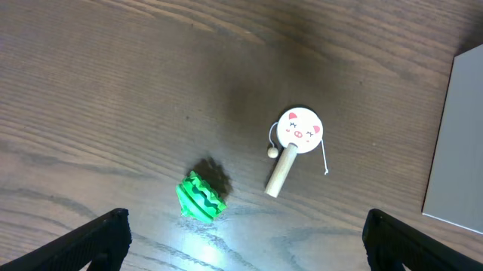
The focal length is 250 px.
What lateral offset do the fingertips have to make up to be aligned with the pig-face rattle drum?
Right by 6.1 cm

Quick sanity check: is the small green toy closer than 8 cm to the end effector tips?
No

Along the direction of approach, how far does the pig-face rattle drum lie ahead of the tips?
17.4 cm

